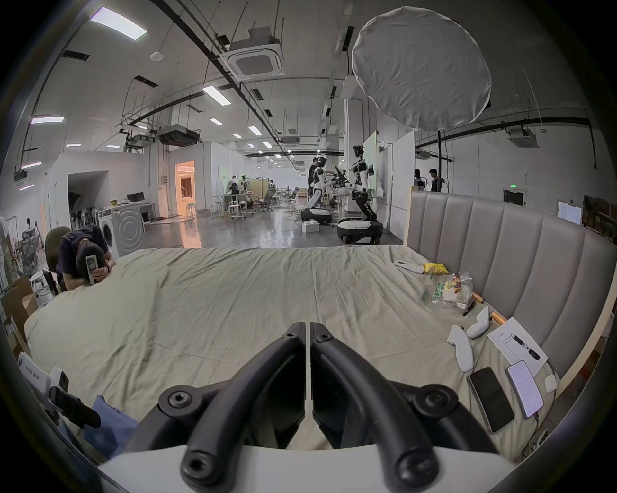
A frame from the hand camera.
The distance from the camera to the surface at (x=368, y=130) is 5.1 meters.
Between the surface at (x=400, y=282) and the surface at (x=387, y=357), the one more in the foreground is the surface at (x=387, y=357).
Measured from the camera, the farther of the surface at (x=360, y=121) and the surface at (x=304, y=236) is the surface at (x=360, y=121).
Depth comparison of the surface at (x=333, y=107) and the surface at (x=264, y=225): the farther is the surface at (x=333, y=107).
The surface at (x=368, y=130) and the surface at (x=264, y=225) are 4.6 meters apart.
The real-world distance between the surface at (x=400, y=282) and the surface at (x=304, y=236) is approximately 2.8 meters.
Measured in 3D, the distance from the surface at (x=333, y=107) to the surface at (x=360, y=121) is 1.5 meters.
